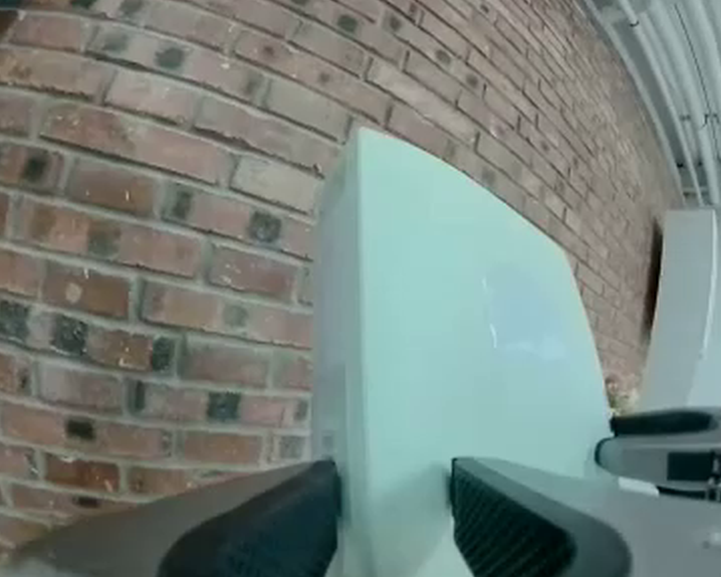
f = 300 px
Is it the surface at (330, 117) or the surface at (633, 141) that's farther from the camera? surface at (633, 141)
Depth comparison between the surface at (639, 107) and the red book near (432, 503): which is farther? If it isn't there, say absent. absent
